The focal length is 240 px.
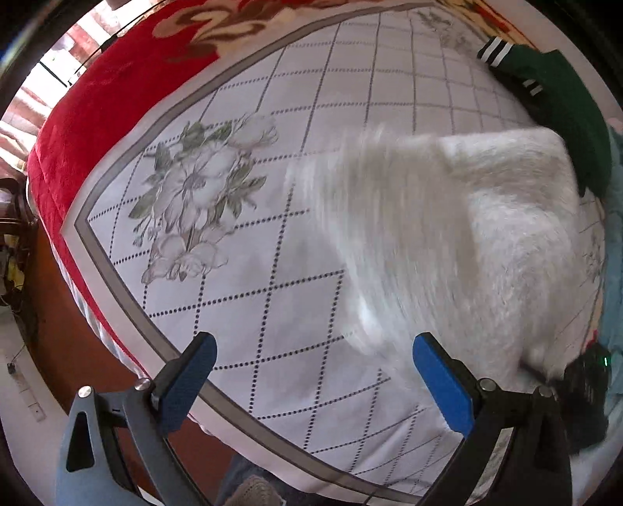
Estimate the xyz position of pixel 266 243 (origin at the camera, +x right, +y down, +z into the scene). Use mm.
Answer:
(-37, -18, 189)

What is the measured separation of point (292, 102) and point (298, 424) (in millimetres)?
301

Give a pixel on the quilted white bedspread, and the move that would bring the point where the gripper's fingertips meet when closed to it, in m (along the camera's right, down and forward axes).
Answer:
(273, 117), offset (-0.035, -0.170, 0.055)

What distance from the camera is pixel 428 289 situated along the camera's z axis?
0.601 feet

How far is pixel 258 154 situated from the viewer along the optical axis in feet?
0.613

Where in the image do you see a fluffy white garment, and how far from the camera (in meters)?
(466, 241), 0.191 meters

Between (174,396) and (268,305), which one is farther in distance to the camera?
(268,305)

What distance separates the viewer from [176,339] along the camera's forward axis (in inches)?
7.06

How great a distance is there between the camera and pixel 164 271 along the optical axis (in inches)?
7.23

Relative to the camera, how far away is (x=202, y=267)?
18.6cm

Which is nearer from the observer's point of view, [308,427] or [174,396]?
[174,396]

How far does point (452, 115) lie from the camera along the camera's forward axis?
8.01 inches

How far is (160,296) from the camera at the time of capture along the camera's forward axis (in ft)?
0.591

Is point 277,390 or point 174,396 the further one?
point 277,390

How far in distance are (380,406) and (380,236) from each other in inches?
6.15

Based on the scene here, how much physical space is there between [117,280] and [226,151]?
0.164 metres

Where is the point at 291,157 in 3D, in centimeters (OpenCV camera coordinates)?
(-1.8, -9.3, 19.0)

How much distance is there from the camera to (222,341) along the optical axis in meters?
0.185

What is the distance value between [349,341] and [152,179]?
0.767ft
